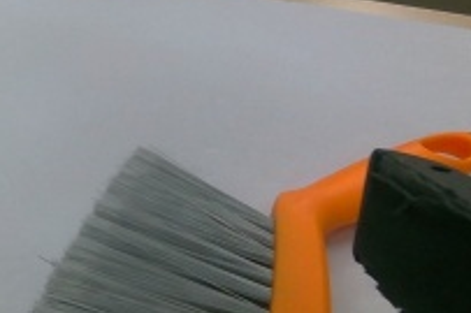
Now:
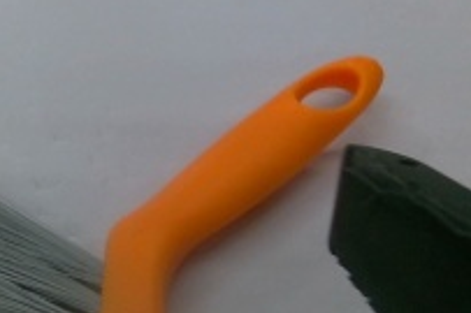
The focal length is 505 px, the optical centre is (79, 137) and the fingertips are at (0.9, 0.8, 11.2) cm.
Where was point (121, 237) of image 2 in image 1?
[286, 202]
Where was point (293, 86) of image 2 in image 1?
[420, 140]
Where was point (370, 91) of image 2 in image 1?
out of view
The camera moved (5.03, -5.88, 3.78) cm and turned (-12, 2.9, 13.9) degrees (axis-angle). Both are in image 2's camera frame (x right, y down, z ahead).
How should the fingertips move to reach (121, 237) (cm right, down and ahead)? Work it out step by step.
Same point in image 1: (286, 202)
Lens distortion: small
Without the rotation = (286, 202) rotated by (12, -2.9, -13.9) degrees = (255, 49)
Parallax in y = 49 - 237 = -188 px
Pixels from centre = 49 - 137 = -88 px
Depth = (focal length * move down - pixels from centre * move ahead) / parallax = (505 * (-5.88) - (-88) * 3.78) / (-188) = (-2969.4 - (-332.64)) / (-188) = -2636.76 / (-188) = 14.0 cm
Right of the camera = (x - centre x) * depth / focal length = (121 - 79) * 14.0 / 505 = 1.2 cm
Down from the camera = (y - centre y) * depth / focal length = (237 - 137) * 14.0 / 505 = 2.8 cm
Offset = (right, down, depth) - fingertips = (1.2, 2.8, 14.0) - (0.9, 0.8, 11.2) = (0.3, 2.0, 2.8) cm
Between the fingers? no
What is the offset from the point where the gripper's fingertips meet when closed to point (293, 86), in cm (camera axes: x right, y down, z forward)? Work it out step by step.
Same point in image 1: (420, 140)
Lens distortion: small
Without the rotation = (420, 140) rotated by (12, -2.9, -13.9) degrees = (374, -45)
Parallax in y = -45 - 86 = -131 px
Pixels from centre = -45 - 137 = -182 px
Depth = (focal length * move down - pixels from centre * move ahead) / parallax = (505 * (-5.88) - (-182) * 3.78) / (-131) = (-2969.4 - (-687.96)) / (-131) = -2281.44 / (-131) = 17.4 cm
Right of the camera = (x - centre x) * depth / focal length = (293 - 79) * 17.4 / 505 = 7.4 cm
Down from the camera = (y - centre y) * depth / focal length = (86 - 137) * 17.4 / 505 = -1.8 cm
Offset = (right, down, depth) - fingertips = (7.4, -1.8, 17.4) - (0.9, 0.8, 11.2) = (6.5, -2.6, 6.2) cm
Between the fingers? no
